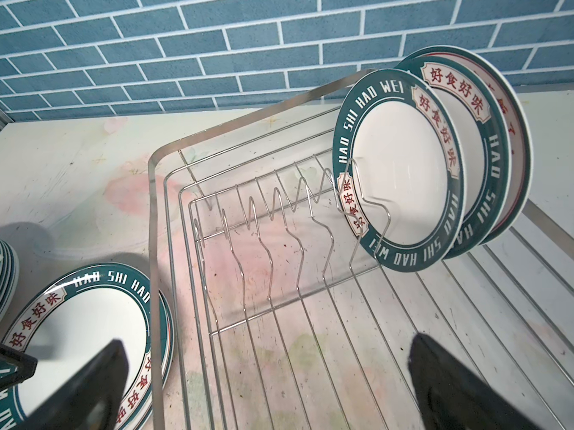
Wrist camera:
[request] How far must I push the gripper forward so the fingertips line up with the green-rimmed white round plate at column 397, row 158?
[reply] approx. 7.8 inches
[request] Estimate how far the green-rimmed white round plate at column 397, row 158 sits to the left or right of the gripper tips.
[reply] right by 5.2 inches
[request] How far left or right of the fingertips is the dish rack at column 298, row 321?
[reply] right by 1.6 inches
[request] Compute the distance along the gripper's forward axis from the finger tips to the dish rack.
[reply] approx. 6.2 inches
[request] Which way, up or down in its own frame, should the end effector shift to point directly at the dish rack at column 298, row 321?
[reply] down
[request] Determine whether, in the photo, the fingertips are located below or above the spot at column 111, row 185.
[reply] below
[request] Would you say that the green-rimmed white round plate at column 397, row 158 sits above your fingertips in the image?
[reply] yes
